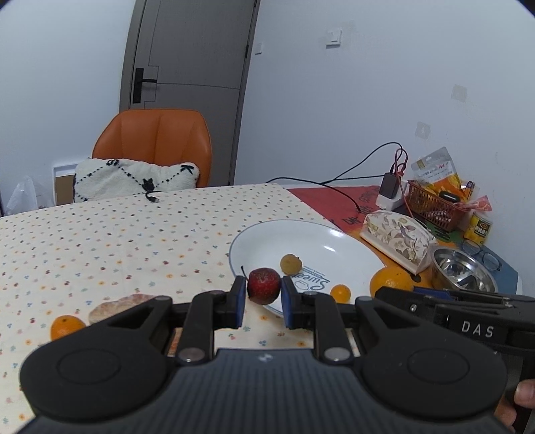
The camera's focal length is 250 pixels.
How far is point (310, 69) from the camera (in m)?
1.111
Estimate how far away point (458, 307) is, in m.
0.108
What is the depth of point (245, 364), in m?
0.057
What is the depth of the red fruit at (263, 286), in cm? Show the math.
Physical span ≈ 2.3 cm
Edges: (263, 267), (263, 304)
Apparent span = 304 - 267 = 37 px
Distance = focal length × physical span / apparent span = 250 × 2.3 / 37 = 15.5 cm
